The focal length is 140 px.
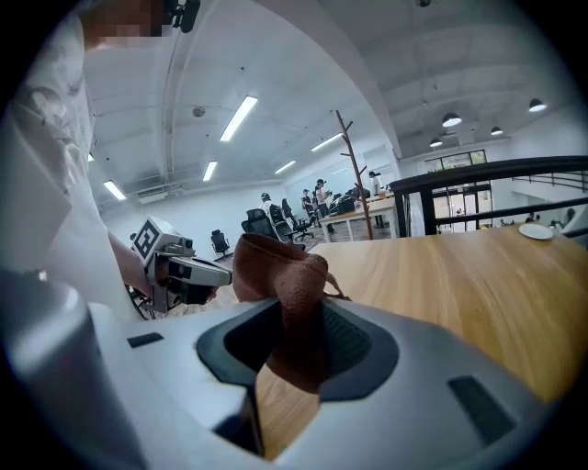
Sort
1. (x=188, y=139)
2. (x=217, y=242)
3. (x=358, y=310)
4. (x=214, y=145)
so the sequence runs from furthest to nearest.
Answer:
1. (x=217, y=242)
2. (x=214, y=145)
3. (x=188, y=139)
4. (x=358, y=310)

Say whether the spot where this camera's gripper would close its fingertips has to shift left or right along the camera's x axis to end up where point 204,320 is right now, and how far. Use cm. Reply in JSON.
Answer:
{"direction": "left", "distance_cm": 4.1}

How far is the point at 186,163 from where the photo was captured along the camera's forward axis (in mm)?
3506

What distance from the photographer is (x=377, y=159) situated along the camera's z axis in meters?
4.284

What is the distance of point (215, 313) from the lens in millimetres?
66

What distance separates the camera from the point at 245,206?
18.517ft

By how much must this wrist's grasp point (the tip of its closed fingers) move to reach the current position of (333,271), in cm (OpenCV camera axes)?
(13.7, 9.3, 37.2)

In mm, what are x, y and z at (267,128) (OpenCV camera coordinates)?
(-873, -2998, 3452)

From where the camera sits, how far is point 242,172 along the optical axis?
5.430 meters

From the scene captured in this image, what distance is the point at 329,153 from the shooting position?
510.8 centimetres

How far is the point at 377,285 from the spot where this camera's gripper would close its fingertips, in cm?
32.2

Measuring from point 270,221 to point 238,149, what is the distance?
11.630ft

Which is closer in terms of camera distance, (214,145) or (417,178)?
(417,178)

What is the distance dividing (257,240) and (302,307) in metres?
0.060

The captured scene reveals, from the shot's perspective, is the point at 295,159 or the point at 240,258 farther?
the point at 295,159

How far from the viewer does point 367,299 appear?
11.42 inches

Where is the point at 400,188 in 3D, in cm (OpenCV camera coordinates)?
(50.0, -20.6, 57.2)

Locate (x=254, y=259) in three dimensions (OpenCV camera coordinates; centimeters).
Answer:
(-3.4, 2.3, 10.5)

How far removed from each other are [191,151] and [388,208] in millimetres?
4947

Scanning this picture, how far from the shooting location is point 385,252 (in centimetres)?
47.6

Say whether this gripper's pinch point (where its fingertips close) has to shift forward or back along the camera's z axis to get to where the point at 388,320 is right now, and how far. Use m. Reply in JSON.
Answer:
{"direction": "back", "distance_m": 0.049}

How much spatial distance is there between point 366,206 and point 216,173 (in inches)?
226.28

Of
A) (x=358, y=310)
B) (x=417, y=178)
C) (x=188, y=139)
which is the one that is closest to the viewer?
(x=358, y=310)

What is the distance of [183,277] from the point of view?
0.590ft

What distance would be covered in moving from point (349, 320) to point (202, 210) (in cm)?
584.7

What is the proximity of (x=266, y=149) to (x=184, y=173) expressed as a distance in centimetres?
306.8

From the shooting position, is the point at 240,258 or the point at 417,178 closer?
the point at 240,258
